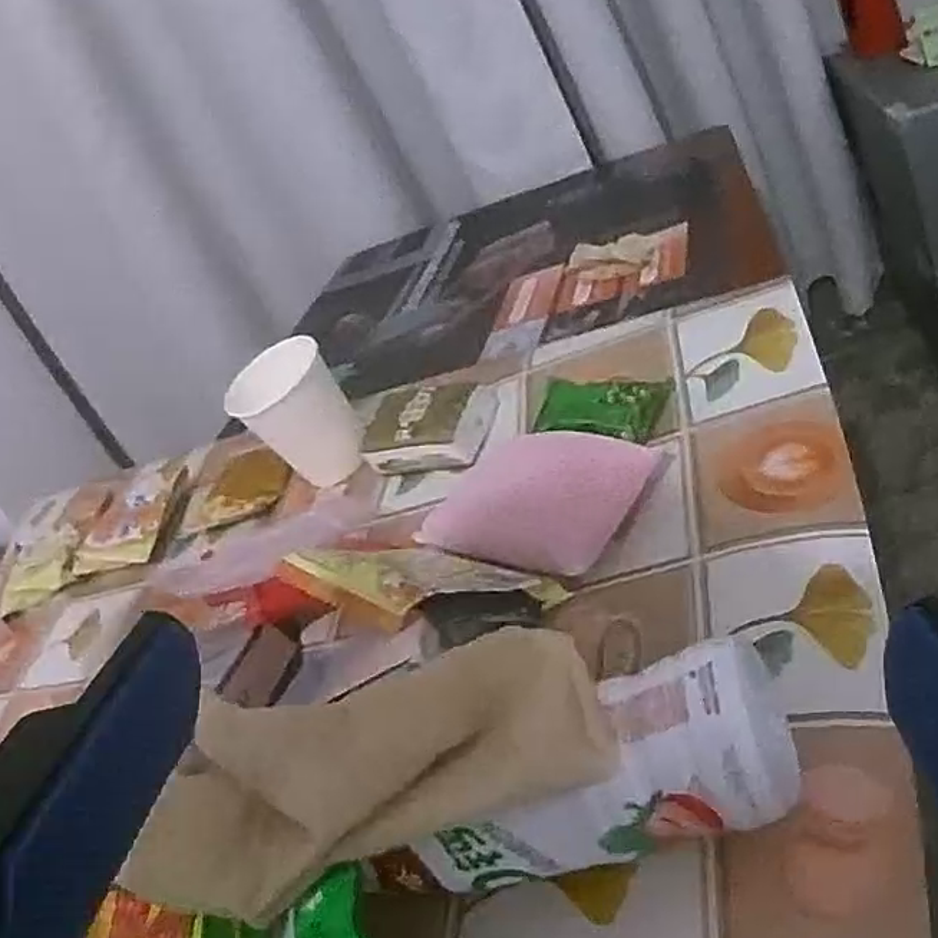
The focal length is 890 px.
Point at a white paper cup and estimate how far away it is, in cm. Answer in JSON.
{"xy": [299, 408], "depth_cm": 53.8}
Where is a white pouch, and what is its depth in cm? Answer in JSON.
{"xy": [661, 766], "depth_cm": 24.2}
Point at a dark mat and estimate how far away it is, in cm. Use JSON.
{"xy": [532, 264], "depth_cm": 86.9}
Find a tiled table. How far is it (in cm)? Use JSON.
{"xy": [819, 881], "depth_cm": 24.5}
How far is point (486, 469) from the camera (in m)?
0.471
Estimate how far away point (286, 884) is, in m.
0.251
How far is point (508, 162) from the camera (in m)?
1.092
